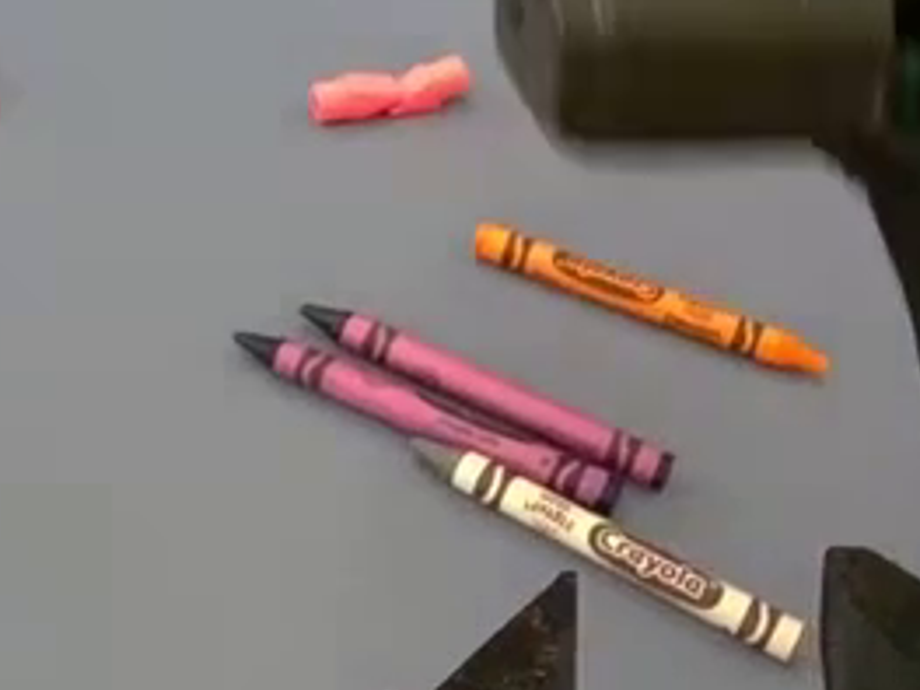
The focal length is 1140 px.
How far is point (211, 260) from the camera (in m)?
0.271
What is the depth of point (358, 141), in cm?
30.8
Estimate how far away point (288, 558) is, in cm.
22.3
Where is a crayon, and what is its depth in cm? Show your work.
Pixel: (634, 295)
Edge pixels: (477, 238), (826, 365)
Apparent span = sqrt((826 - 477)^2 + (365 - 238)^2) = 371 px
Actual span: about 9.1 cm
Depth = focal length * actual span / apparent span = 1140 * 9.1 / 371 = 28.0 cm
